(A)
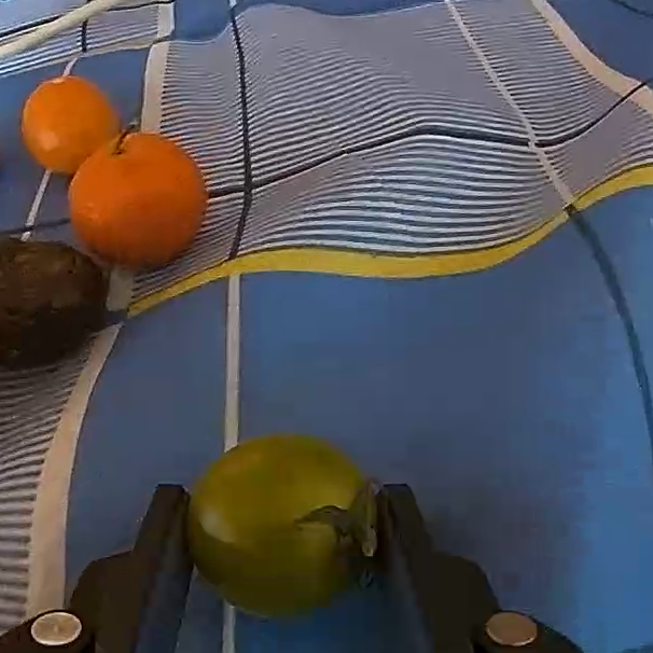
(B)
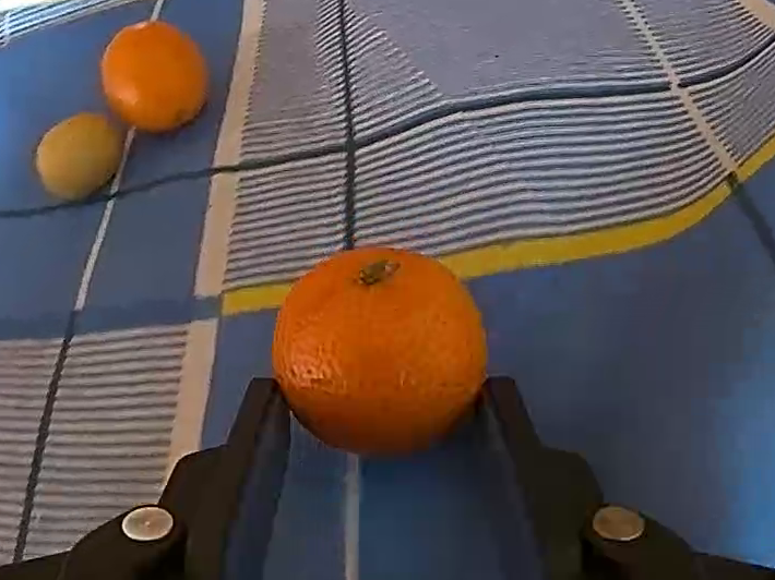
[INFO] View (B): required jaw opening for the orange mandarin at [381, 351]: 1.5 in
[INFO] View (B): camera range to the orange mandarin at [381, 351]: 4.2 in
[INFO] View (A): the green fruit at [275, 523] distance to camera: 4.0 in
